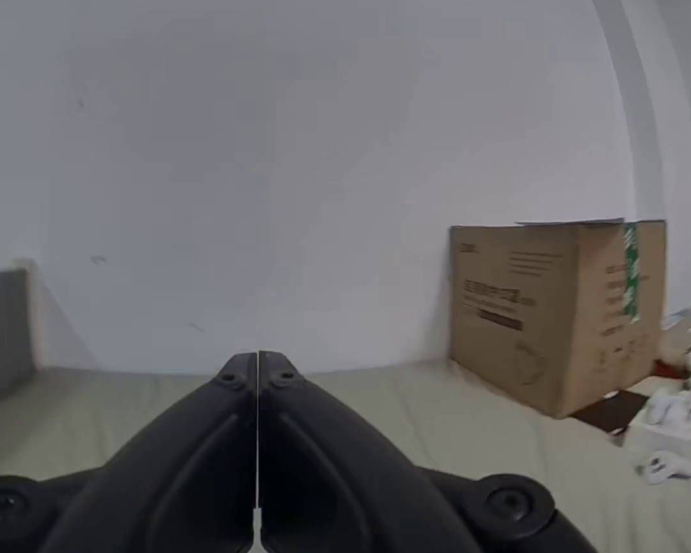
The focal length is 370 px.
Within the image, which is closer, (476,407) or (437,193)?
(476,407)

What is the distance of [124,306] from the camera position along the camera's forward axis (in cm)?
104.7

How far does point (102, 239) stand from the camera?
1.00 m

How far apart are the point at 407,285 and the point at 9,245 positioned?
1.44 metres

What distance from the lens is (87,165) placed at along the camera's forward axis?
37.39 inches

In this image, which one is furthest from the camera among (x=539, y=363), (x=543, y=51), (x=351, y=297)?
(x=543, y=51)

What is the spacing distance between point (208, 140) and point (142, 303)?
1.920ft

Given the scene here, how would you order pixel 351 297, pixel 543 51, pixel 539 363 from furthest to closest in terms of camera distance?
pixel 543 51
pixel 351 297
pixel 539 363

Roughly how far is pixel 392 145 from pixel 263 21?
65.5 centimetres

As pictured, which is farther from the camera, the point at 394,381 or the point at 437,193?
the point at 437,193

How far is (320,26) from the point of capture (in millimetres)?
1127

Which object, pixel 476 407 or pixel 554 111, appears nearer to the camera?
pixel 476 407

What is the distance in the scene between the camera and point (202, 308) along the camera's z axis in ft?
3.69

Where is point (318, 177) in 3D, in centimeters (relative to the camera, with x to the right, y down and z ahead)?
(-8.4, -32.8, 118.9)

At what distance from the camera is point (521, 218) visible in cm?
146.6

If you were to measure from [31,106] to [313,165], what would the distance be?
3.466 feet

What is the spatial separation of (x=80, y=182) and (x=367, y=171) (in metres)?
0.99

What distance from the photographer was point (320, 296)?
4.057 ft

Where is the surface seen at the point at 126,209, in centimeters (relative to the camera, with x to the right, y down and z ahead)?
(-69.9, -20.0, 101.2)

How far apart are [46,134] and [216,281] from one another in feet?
2.63

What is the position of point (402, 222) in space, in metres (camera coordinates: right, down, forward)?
(0.206, -0.185, 1.299)

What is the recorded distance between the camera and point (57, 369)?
96.3 centimetres

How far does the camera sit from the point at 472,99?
1.34 m
